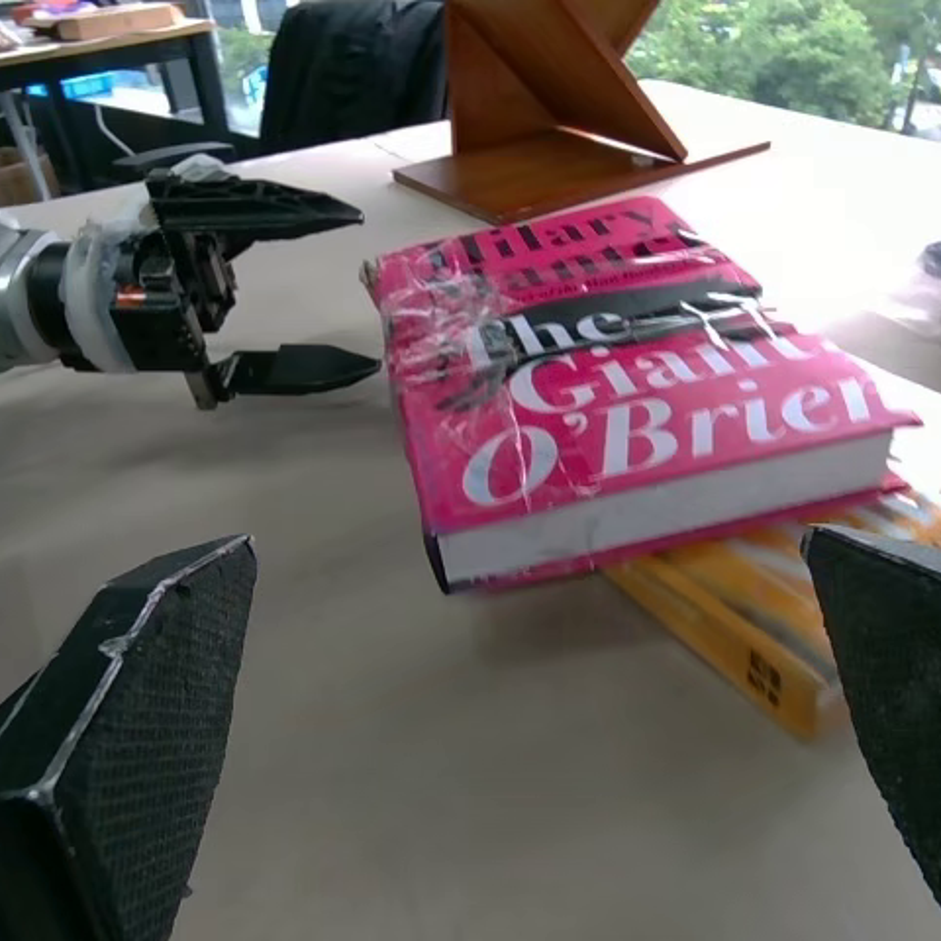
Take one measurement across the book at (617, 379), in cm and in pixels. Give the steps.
Actual size ~ 14.2 cm
Opposite edges: (404, 430), (806, 335)
Apparent size = sqrt((806 - 404)**2 + (430 - 335)**2) = 413 px
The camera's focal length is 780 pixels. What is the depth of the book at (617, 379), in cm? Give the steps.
Distance = focal length * actual size / apparent size = 780 * 14.2 / 413 = 26.8 cm
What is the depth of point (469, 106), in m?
0.701
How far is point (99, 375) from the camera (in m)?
0.422
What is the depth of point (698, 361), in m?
0.263
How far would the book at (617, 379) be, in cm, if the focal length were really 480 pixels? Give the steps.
Distance = focal length * actual size / apparent size = 480 * 14.2 / 413 = 16.5 cm
